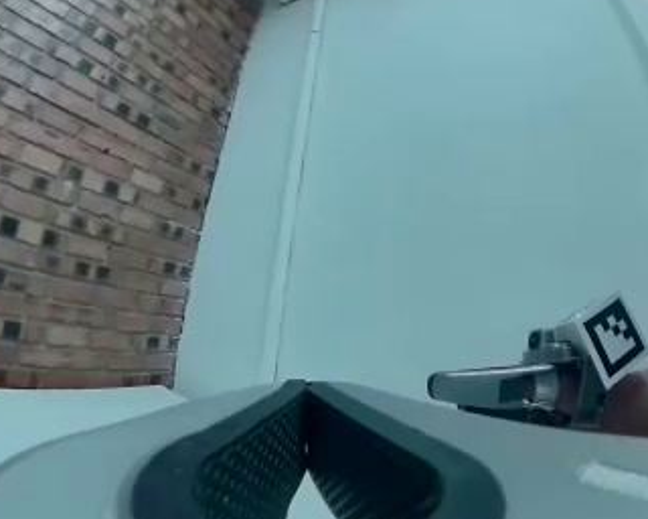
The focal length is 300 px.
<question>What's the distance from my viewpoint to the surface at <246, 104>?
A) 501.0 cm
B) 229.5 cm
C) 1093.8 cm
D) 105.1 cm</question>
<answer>D) 105.1 cm</answer>
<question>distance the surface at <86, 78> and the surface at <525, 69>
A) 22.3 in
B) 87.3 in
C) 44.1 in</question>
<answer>C) 44.1 in</answer>
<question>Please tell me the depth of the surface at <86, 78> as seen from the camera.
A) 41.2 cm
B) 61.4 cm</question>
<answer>B) 61.4 cm</answer>
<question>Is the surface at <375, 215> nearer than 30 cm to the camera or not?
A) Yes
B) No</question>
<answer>B) No</answer>
